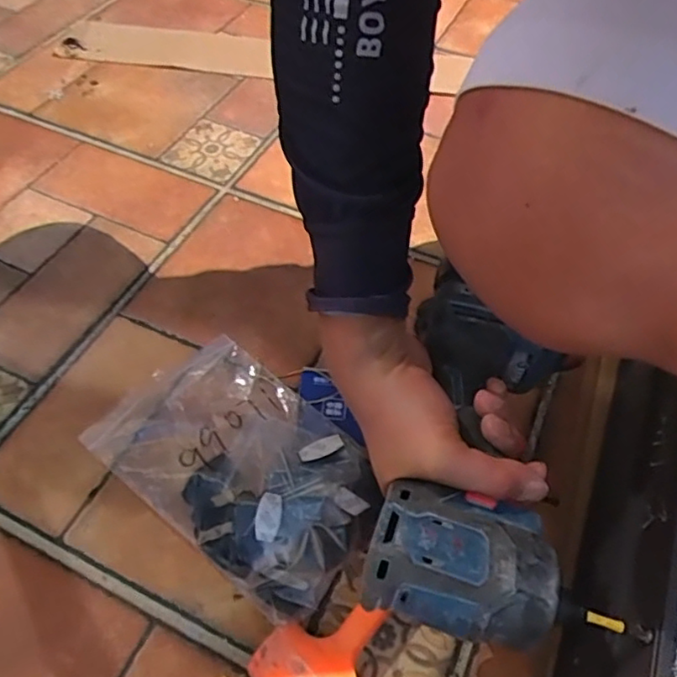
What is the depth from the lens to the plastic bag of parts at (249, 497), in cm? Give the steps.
Edges: (125, 398), (329, 587)
Real span parallel to the image plane ~ 21.7 cm
Apparent span = sqrt((329 - 125)**2 + (587 - 398)**2) = 278 px
Focal length ~ 590 px
Distance from the camera = focal length * real span / apparent span = 590 * 21.7 / 278 = 46.1 cm
